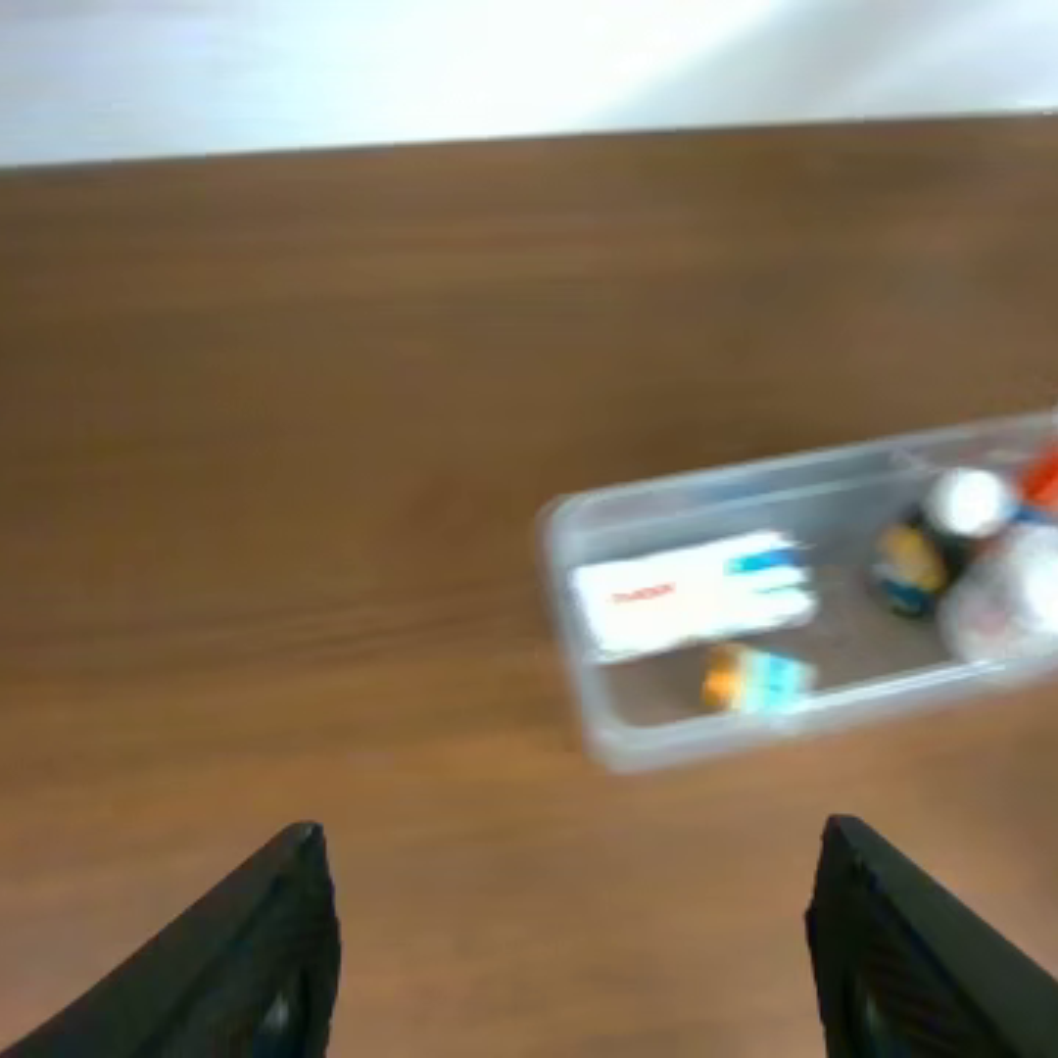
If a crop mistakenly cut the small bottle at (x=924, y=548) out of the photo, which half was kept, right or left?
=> left
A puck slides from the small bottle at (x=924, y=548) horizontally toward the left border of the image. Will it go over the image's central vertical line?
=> yes
